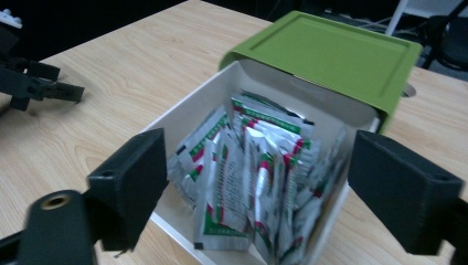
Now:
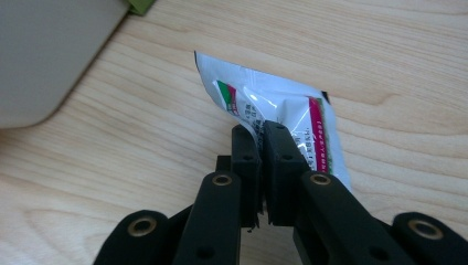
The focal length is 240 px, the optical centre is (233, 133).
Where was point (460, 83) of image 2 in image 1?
out of view
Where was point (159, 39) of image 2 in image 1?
[346, 223]
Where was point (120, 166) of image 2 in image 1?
out of view
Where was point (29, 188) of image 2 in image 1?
out of view
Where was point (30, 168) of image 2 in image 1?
out of view
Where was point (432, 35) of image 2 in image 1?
out of view
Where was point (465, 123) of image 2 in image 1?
out of view
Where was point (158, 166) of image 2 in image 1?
out of view
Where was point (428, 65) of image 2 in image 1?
out of view
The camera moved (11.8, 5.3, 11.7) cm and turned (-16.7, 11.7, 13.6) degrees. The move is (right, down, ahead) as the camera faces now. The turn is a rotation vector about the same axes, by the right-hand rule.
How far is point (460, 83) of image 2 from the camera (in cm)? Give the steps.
Match in image 1: out of view, so can't triangulate
Depth by eye ≈ 14.7 cm
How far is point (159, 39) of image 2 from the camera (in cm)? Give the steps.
Match in image 1: (346, 223)
Lens distortion: small
Without the rotation = (346, 223) rotated by (16.7, -11.7, -13.6) degrees = (295, 126)
Parallax in x = 295 - 159 = 136 px
Pixels from centre = 295 - 233 = 62 px
Depth = (focal length × move right - pixels from centre × move ahead) / parallax = (240 × 11.8 - 62 × 11.7) / 136 = (2832 - 725.4) / 136 = 2106.6 / 136 = 15.5 cm
